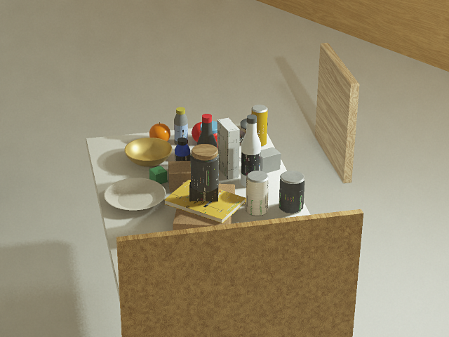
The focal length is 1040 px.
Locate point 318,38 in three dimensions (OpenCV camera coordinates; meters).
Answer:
(0.560, -0.769, 6.182)

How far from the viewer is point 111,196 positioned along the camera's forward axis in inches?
123.81

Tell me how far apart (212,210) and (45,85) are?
284.6cm

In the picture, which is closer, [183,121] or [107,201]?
[107,201]

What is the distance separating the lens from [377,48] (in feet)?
19.89

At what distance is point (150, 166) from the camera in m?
3.29

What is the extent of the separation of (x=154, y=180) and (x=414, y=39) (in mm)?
3065

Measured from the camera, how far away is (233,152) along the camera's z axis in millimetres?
3215

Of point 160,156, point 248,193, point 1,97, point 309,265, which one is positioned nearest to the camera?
point 309,265

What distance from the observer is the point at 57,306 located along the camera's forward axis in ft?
12.97

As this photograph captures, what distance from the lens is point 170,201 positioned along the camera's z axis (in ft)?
9.91

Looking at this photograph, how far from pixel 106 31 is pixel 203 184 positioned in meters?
3.46

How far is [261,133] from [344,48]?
2.78 m

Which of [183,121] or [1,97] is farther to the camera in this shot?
[1,97]

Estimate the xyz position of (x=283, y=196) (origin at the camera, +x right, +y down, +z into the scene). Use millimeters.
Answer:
(173, 82, 3070)

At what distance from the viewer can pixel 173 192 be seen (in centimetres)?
306.4

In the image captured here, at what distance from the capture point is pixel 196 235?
2.55 meters
